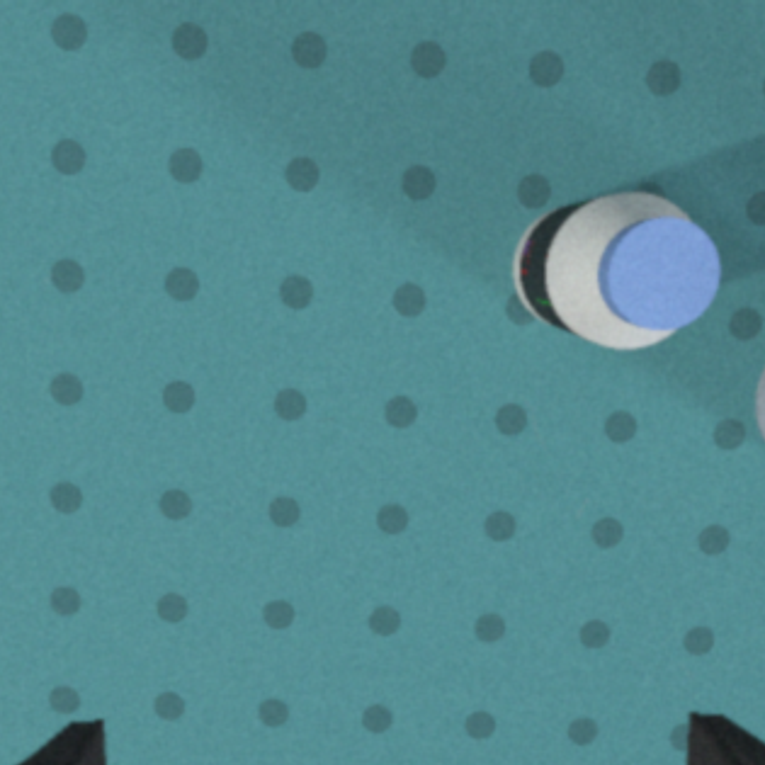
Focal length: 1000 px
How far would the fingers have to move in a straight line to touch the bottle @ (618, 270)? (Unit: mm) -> 174
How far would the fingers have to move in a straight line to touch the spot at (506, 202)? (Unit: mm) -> 283
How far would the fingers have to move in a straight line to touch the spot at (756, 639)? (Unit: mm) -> 324
